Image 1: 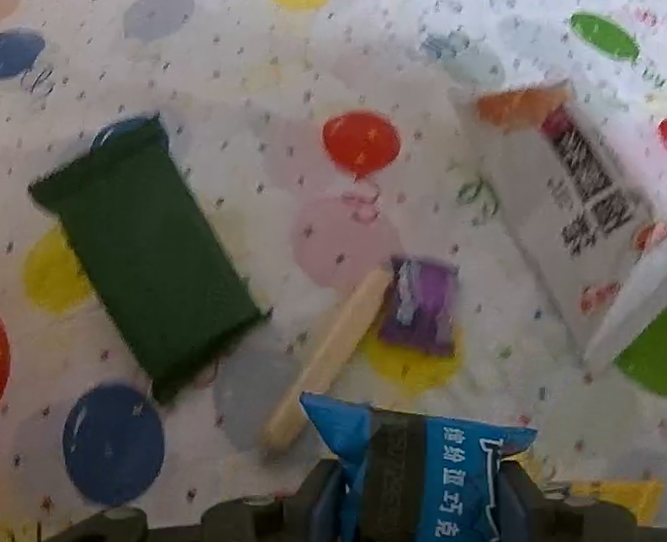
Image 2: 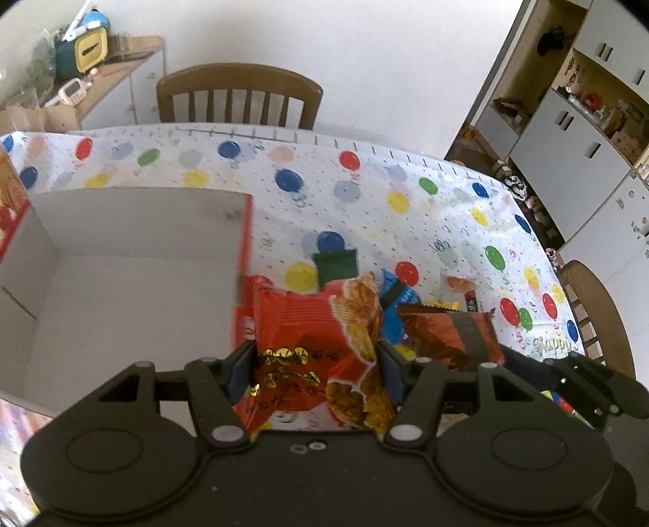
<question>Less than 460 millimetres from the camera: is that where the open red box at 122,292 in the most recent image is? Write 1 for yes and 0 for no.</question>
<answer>1</answer>
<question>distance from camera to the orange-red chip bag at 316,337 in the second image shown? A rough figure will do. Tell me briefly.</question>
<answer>127 millimetres, roughly.</answer>
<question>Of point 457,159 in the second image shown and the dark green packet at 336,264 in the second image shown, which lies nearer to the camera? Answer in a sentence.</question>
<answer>The dark green packet at 336,264 in the second image shown is the nearer one.</answer>
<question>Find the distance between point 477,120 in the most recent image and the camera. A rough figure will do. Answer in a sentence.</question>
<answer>I'd estimate 2386 millimetres.</answer>
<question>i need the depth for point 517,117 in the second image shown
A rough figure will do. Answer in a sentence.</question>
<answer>Its depth is about 1916 millimetres.</answer>
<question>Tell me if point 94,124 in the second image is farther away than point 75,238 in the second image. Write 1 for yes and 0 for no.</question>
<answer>1</answer>
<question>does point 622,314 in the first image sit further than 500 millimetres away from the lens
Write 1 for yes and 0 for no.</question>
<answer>0</answer>
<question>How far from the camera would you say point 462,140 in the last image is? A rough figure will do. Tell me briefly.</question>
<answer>Approximately 2335 millimetres.</answer>
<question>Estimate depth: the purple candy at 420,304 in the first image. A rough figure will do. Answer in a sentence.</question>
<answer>The camera is 228 millimetres from the purple candy at 420,304 in the first image.</answer>
